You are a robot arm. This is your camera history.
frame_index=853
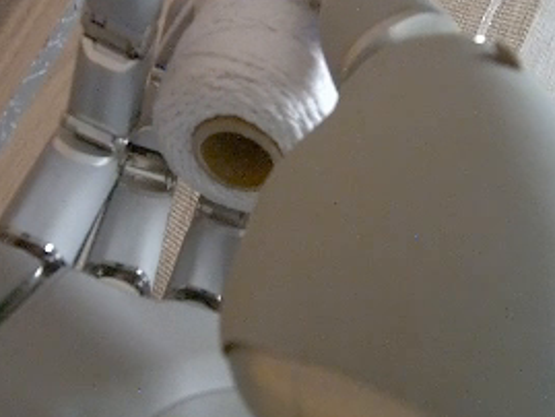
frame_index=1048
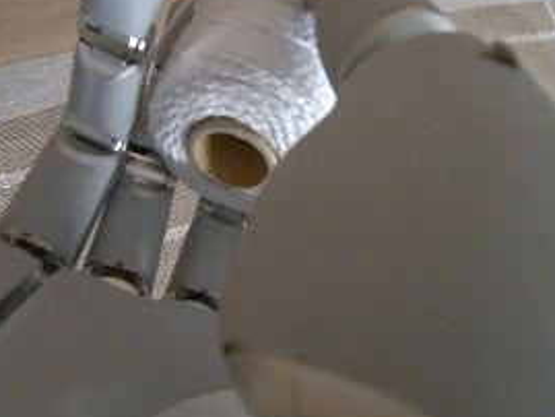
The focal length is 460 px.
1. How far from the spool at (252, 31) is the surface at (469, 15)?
Around 67.7 centimeters, point to point.
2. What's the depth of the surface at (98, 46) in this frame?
9.7 centimeters or so.
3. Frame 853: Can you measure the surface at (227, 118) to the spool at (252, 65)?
1.3 centimeters or so.
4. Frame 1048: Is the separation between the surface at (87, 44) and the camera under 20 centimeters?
yes
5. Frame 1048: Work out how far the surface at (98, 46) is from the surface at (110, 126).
Approximately 1.7 centimeters.
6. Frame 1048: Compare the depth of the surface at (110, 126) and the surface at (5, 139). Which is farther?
The more distant is the surface at (5, 139).
